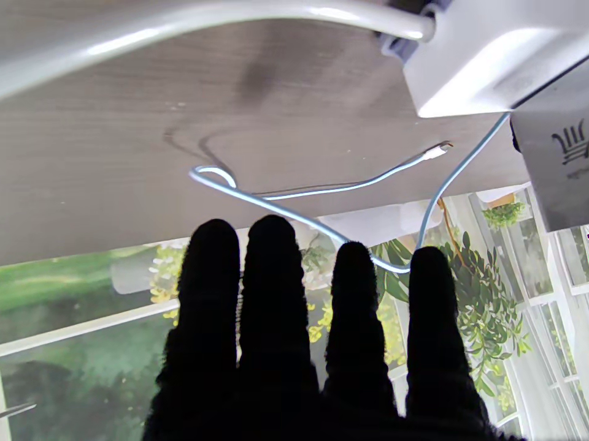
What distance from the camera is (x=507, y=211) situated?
2.539 feet

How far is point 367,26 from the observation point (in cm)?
9.4

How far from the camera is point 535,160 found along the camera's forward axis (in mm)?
118

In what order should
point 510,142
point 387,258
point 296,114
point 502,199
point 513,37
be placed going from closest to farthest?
point 513,37 → point 296,114 → point 510,142 → point 387,258 → point 502,199

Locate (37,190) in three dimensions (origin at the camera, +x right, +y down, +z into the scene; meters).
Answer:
(-0.133, -0.016, 0.188)

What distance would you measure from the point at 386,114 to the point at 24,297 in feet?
1.47

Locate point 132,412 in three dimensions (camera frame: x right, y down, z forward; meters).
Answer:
(-0.199, 0.238, 0.436)

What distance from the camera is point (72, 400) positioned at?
415 millimetres

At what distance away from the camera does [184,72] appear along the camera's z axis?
4.48 inches

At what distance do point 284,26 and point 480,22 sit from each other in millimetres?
55

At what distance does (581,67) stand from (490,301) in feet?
2.41

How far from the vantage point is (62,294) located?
42.5 centimetres

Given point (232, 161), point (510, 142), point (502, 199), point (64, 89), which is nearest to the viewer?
point (64, 89)

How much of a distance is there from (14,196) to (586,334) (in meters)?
1.17

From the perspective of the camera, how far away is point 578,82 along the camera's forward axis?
100mm

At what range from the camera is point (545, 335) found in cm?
75.9

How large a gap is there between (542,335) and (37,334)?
968 mm

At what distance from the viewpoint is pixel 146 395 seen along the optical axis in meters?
0.45

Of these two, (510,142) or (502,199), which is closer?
(510,142)

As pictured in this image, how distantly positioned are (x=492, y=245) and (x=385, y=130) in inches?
26.55

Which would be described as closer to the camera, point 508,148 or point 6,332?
point 508,148

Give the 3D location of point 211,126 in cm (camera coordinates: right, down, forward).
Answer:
(-3.7, -4.2, 15.5)

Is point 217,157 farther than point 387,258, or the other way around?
point 387,258
